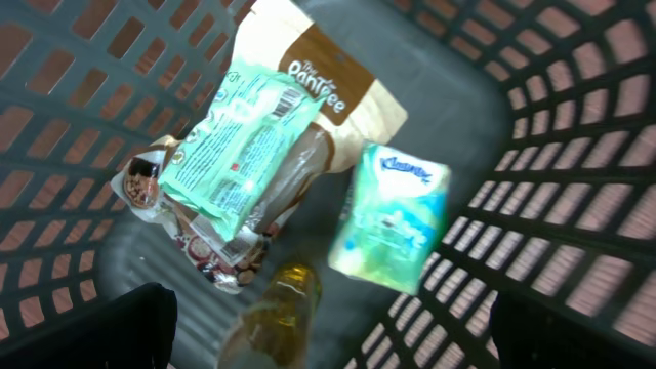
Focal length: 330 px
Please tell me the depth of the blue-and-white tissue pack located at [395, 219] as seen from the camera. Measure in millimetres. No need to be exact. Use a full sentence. The blue-and-white tissue pack located at [395, 219] appears at a camera distance of 176 millimeters.
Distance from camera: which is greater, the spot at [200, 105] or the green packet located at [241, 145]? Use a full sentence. Comparing how far the spot at [200, 105] and the green packet located at [241, 145] are from the camera, the farther is the spot at [200, 105].
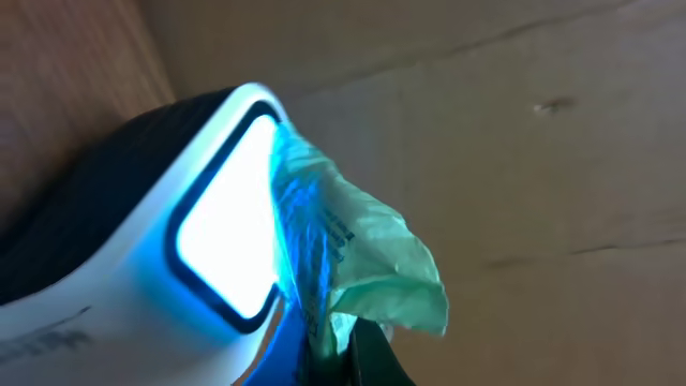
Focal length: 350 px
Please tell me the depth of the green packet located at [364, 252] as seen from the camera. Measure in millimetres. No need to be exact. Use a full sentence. The green packet located at [364, 252] appears at a camera distance of 78 millimeters.
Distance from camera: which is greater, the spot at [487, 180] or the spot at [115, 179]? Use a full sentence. Comparing how far the spot at [487, 180] and the spot at [115, 179] are from the camera, the farther is the spot at [487, 180].
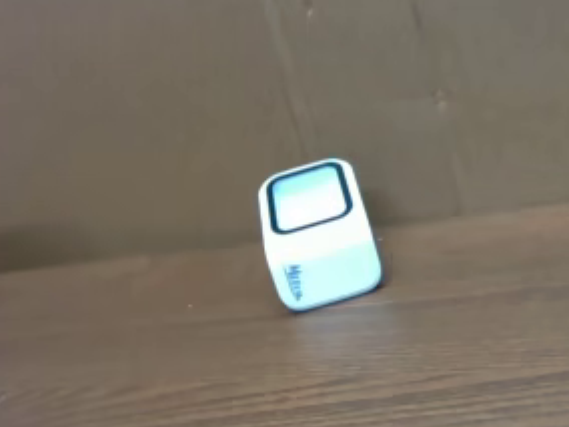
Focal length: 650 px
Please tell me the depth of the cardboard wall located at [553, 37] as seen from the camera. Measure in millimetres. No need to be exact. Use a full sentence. The cardboard wall located at [553, 37] appears at a camera distance of 534 millimeters.
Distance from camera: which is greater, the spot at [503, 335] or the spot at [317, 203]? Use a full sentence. Comparing how far the spot at [503, 335] and the spot at [317, 203] are from the camera, the farther is the spot at [317, 203].
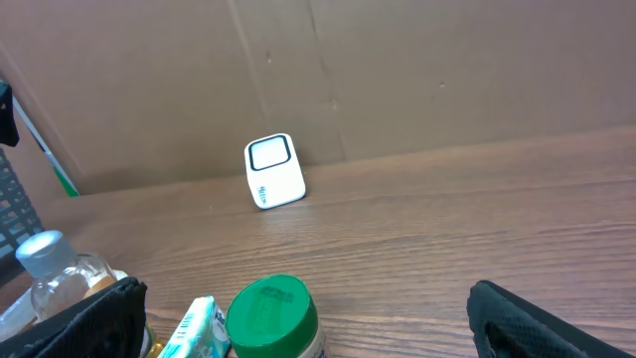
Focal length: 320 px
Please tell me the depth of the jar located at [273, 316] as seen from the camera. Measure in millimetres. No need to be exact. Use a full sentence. The jar located at [273, 316] appears at a camera distance of 228 millimeters.
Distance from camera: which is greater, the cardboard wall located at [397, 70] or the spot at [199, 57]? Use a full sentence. Comparing how far the cardboard wall located at [397, 70] and the spot at [199, 57] are from the camera, the farther is the spot at [199, 57].
